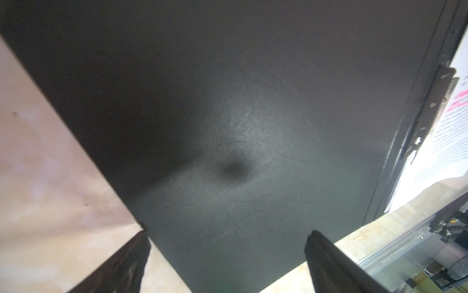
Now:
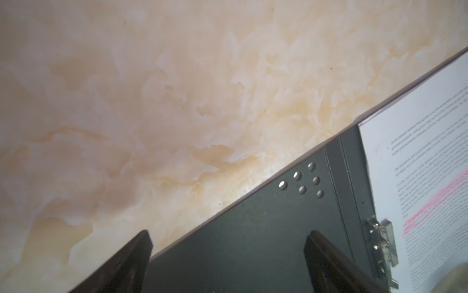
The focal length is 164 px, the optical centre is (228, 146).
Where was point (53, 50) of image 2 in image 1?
out of view
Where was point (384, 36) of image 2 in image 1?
out of view
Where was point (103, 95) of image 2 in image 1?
out of view
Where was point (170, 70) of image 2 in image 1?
out of view
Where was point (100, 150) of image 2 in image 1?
out of view
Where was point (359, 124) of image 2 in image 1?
out of view
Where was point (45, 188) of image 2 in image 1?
out of view
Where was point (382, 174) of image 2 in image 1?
out of view
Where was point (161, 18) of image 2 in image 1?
out of view
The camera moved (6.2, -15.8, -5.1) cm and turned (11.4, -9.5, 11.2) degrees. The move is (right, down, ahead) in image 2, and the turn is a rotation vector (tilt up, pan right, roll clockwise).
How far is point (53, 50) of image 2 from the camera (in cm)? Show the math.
In image 1: out of view, so can't triangulate
Depth by eye ≈ 8.6 cm
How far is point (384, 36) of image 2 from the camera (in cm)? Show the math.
In image 1: out of view, so can't triangulate
Depth by eye ≈ 13.8 cm
